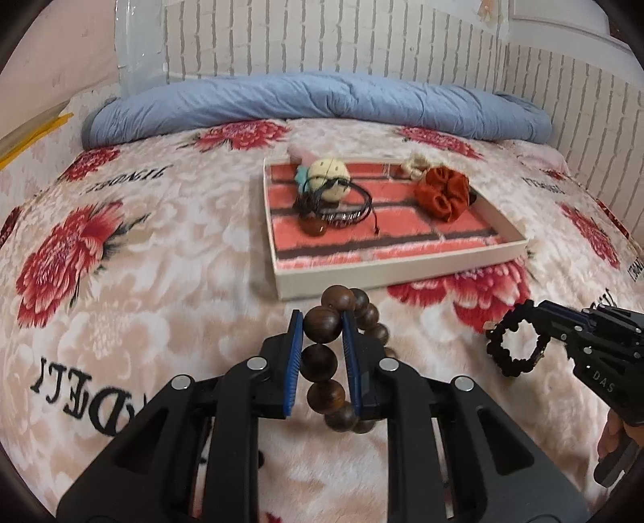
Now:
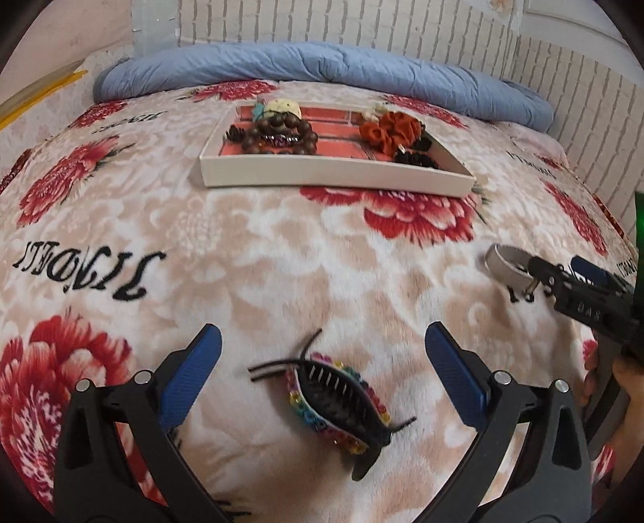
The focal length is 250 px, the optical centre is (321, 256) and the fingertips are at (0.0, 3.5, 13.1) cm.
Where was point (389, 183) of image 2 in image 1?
[466, 266]
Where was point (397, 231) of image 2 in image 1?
[485, 321]
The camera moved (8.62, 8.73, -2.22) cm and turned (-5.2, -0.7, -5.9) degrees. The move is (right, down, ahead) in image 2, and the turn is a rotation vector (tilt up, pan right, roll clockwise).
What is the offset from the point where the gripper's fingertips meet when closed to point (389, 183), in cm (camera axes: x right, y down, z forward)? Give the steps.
In image 1: (466, 266)
Lens distortion: too large to triangulate
Depth ≈ 26.3 cm
Right of the camera ≈ 7.6 cm
Down from the camera ≈ -8.1 cm
Offset = (right, down, depth) − fingertips = (7.6, -8.1, 26.3) − (0.0, 3.5, 13.1) = (7.6, -11.6, 13.2) cm
Between the fingers? no
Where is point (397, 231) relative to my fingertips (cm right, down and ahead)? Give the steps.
In image 1: (485, 321)
Lens distortion: too large to triangulate
Depth ≈ 22.9 cm
Right of the camera ≈ 7.2 cm
Down from the camera ≈ -2.4 cm
Offset = (right, down, depth) − fingertips = (7.2, -2.4, 22.9) − (0.0, 3.5, 13.1) = (7.2, -5.9, 9.8) cm
Between the fingers? no
